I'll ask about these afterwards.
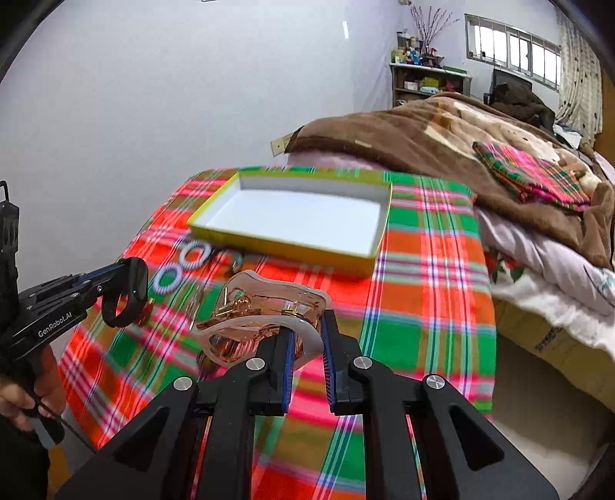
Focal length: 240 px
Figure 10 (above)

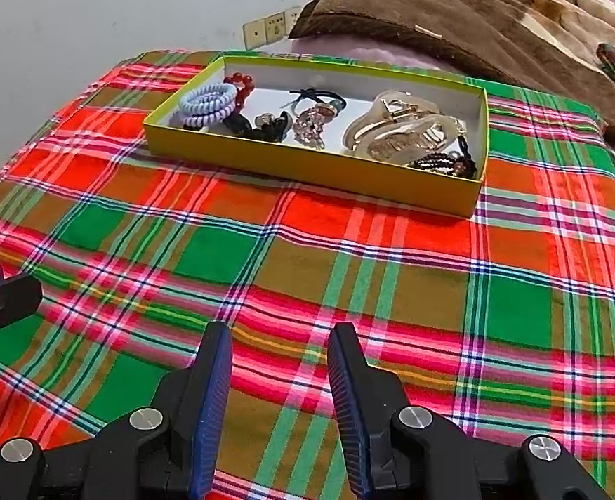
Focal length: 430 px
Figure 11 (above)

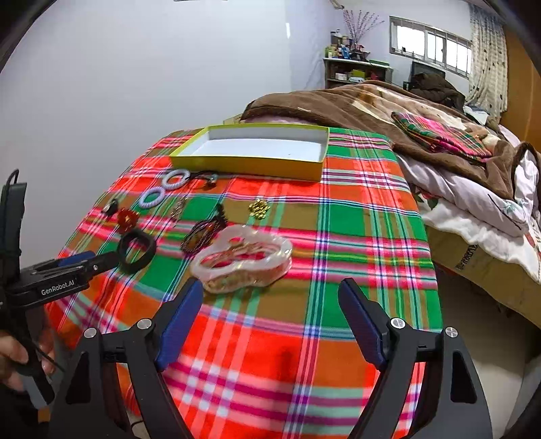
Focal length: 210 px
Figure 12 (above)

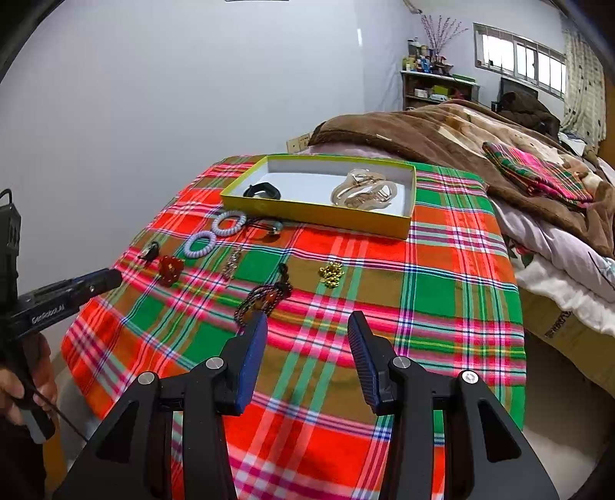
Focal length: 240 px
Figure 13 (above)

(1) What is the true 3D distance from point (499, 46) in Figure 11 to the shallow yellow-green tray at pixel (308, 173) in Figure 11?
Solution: ~17.1 inches
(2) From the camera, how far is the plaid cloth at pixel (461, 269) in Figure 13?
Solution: ~8.5 inches
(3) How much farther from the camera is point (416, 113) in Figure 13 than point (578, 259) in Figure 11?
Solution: 14.8 inches
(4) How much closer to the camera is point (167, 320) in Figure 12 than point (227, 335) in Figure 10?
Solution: 1.5 inches
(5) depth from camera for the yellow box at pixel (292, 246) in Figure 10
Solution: ~10.3 inches
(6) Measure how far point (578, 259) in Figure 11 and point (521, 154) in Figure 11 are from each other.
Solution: ~5.0 inches
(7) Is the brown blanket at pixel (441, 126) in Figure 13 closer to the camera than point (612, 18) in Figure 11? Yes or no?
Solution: Yes
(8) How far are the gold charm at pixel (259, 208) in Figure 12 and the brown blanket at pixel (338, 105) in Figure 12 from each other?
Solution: ~22.1 inches
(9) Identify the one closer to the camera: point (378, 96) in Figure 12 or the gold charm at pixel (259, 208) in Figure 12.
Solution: The gold charm at pixel (259, 208) in Figure 12
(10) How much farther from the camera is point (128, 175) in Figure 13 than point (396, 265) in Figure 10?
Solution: 17.1 inches
